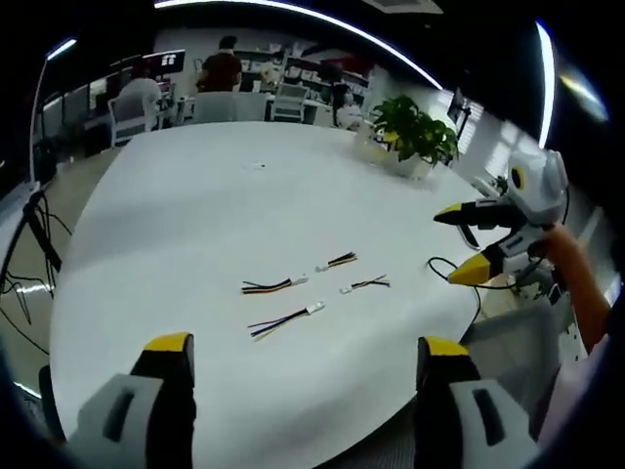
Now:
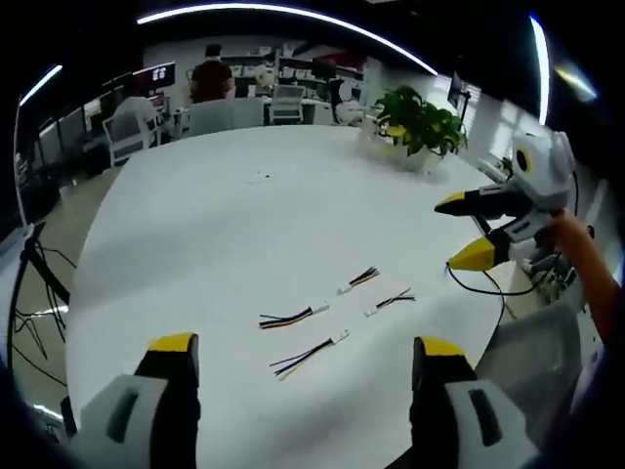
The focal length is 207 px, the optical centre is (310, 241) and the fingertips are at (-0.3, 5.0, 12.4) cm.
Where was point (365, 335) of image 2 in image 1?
[339, 310]
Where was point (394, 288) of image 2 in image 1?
[370, 273]
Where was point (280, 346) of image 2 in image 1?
[258, 310]
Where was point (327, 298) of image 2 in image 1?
[306, 272]
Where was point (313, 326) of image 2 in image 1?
[291, 296]
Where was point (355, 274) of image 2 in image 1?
[335, 256]
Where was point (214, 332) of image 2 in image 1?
[198, 297]
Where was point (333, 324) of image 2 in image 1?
[309, 296]
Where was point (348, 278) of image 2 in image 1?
[327, 259]
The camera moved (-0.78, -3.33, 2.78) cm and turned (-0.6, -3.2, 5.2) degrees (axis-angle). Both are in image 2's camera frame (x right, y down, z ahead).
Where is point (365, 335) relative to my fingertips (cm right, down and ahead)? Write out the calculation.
Match in image 1: (339, 310)
Lens distortion: too large to triangulate
Depth by eye: about 23.4 cm
Right of the camera: about 7.0 cm
Down from the camera: about 11.8 cm
From the fingertips = (right, down, depth) - fingertips = (7.0, 11.8, 23.4) - (-0.3, 5.0, 12.4) = (7.3, 6.8, 11.0) cm
If I closed now, would that point be between the fingertips? no
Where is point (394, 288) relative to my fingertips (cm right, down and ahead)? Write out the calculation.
Match in image 1: (370, 273)
Lens distortion: too large to triangulate
Depth by eye: about 29.3 cm
Right of the camera: about 12.9 cm
Down from the camera: about 7.2 cm
From the fingertips = (right, down, depth) - fingertips = (12.9, 7.2, 29.3) - (-0.3, 5.0, 12.4) = (13.2, 2.2, 16.9) cm
If I closed now, would that point be between the fingertips? no
